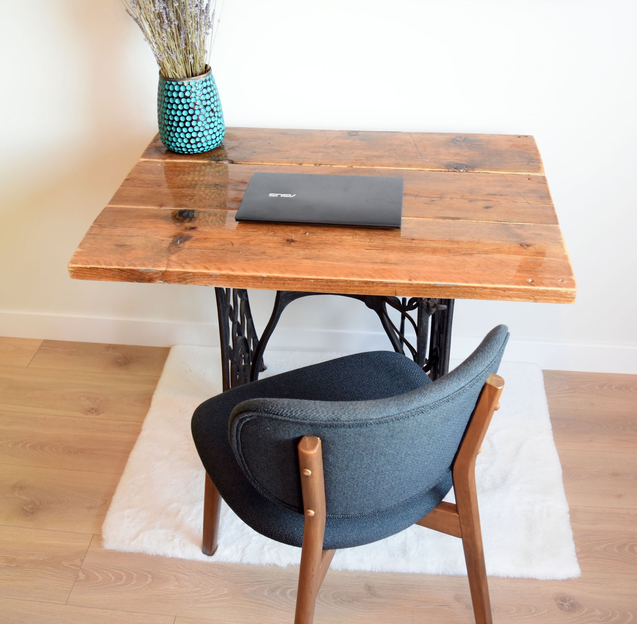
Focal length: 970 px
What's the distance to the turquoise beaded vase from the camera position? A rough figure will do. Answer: That's 228 centimetres.
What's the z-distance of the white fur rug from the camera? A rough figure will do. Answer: Roughly 258 centimetres.
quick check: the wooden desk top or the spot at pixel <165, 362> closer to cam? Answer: Closer: the wooden desk top
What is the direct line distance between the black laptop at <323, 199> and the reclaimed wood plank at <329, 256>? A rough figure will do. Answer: Estimated: 20 centimetres.
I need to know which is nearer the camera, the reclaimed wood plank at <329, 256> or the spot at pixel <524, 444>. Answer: Looks like the reclaimed wood plank at <329, 256>.
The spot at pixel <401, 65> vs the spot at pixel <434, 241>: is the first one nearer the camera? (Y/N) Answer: N
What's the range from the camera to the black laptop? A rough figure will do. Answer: Looks like 216 centimetres.
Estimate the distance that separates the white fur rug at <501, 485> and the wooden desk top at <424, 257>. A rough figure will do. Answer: Looks like 86 centimetres.
